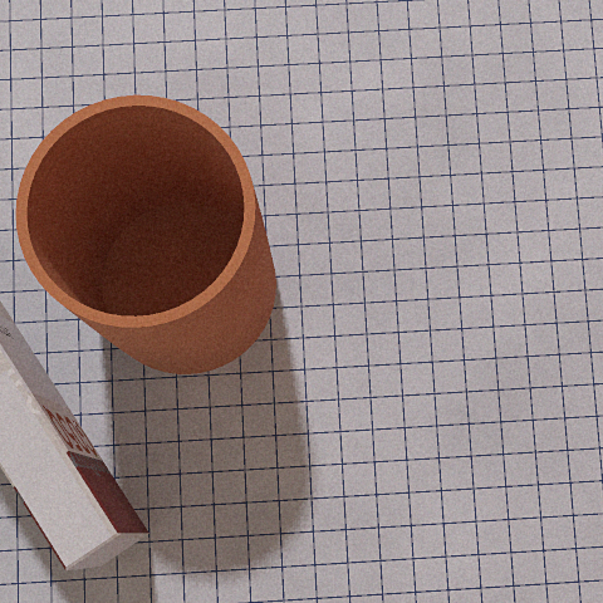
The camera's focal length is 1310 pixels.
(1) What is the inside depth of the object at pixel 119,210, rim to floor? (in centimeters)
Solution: 10.1
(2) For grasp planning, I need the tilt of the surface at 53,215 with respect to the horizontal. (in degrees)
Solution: 90
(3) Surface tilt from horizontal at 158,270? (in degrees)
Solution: 0
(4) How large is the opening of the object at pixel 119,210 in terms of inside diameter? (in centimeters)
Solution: 5.7
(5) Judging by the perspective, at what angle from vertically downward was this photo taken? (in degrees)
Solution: 10
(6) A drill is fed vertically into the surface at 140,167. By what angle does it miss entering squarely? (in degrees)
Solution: 90
